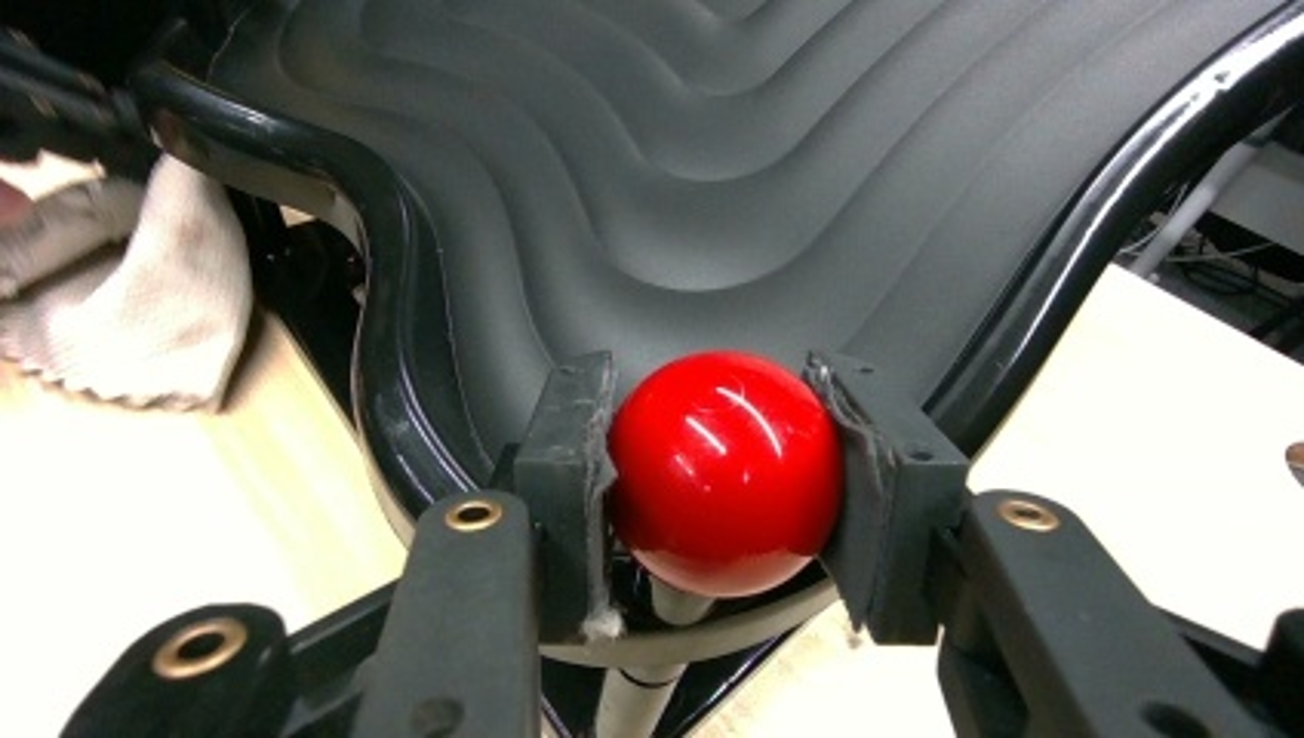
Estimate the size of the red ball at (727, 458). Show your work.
Real size ~ 3.3 cm
Endpoints: (727, 352), (727, 598)
Apparent size = 598 - 352 = 246 px
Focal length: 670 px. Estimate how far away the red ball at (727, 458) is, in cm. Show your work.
Depth = focal length * real size / apparent size = 670 * 3.3 / 246 = 9.0 cm
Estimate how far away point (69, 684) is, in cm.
17.9
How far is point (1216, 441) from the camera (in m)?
0.310
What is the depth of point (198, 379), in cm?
25.0
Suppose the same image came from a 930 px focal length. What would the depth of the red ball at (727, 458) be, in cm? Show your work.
Depth = focal length * real size / apparent size = 930 * 3.3 / 246 = 12.5 cm
